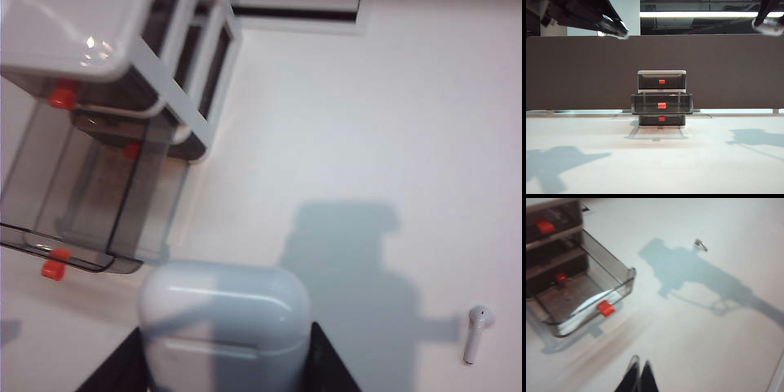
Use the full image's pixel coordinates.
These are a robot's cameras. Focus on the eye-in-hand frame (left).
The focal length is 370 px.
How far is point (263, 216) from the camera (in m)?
0.353
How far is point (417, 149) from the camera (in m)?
0.340
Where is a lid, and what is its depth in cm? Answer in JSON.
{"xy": [222, 298], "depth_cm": 8.3}
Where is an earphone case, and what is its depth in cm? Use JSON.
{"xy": [222, 327], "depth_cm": 8.2}
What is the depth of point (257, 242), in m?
0.348
